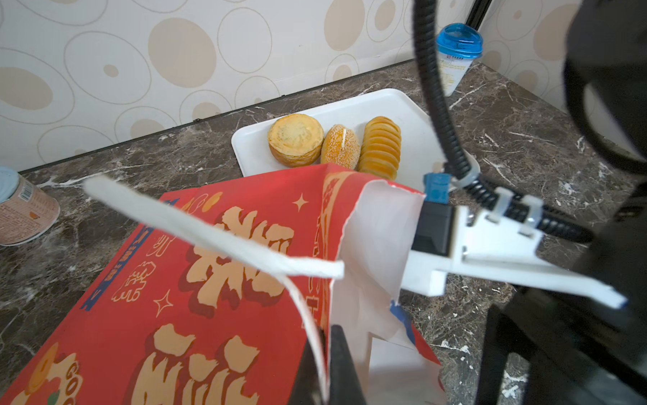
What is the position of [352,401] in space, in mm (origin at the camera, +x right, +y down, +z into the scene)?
(7, 47, 61)

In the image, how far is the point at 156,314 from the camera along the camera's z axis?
18.8 cm

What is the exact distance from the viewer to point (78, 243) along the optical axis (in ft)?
1.071

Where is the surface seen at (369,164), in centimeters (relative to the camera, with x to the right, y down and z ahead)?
(7.3, -5.6, 37.8)

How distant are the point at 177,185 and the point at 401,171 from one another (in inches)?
14.55

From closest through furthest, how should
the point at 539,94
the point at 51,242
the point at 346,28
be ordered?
the point at 51,242, the point at 346,28, the point at 539,94

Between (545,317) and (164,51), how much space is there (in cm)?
55.3

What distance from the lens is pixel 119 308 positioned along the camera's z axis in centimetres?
20.0

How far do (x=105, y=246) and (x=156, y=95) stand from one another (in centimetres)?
26.4

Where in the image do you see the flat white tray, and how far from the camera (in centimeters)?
(356, 102), 51.6 centimeters

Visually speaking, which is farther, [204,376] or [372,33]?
[372,33]

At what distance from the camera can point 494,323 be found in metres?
0.146

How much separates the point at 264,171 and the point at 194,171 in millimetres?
116

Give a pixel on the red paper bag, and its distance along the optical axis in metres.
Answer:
[207,285], 0.184 metres

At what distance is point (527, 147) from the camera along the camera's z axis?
474mm

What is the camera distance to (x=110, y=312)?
201 millimetres

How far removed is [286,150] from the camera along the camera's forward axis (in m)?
0.367

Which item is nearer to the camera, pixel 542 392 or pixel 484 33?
pixel 542 392

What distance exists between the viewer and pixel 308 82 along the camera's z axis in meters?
0.579
